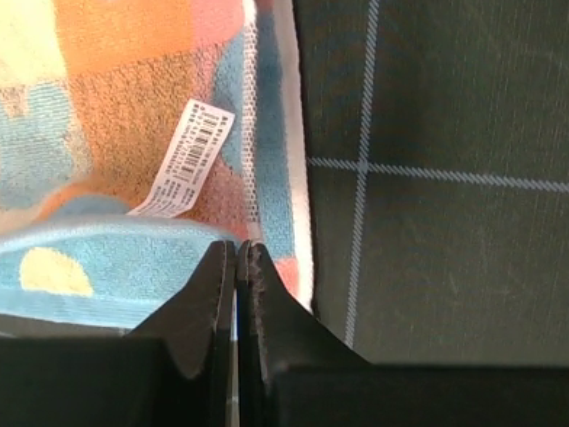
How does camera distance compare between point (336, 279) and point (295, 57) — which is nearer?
point (295, 57)

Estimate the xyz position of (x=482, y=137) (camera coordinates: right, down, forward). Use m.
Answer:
(0.062, -0.024, 0.183)

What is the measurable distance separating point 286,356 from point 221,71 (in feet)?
0.456

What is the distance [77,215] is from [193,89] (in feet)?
0.221

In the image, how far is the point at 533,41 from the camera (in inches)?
6.69

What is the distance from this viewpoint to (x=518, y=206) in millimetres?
186

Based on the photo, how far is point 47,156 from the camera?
9.12 inches

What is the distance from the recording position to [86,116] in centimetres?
22.0

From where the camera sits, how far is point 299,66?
0.195 metres

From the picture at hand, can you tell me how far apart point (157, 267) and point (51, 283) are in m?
0.061

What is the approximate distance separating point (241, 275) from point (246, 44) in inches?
3.92

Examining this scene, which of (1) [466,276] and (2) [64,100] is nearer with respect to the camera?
(1) [466,276]

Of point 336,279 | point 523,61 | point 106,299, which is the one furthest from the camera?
point 106,299

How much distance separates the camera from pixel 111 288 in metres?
0.246

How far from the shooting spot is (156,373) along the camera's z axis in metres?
0.039

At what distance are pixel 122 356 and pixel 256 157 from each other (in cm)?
17.2

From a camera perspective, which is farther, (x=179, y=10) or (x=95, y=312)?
(x=95, y=312)

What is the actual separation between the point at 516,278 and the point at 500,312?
0.014 metres

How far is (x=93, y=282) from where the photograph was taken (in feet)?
0.815

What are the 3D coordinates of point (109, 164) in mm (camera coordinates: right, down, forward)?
(-70, -19, 223)

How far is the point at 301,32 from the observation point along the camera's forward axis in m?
0.191

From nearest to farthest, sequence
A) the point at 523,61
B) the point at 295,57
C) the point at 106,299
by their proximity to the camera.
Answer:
1. the point at 523,61
2. the point at 295,57
3. the point at 106,299

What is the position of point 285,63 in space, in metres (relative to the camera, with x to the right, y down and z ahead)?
(0.000, -0.051, 0.193)
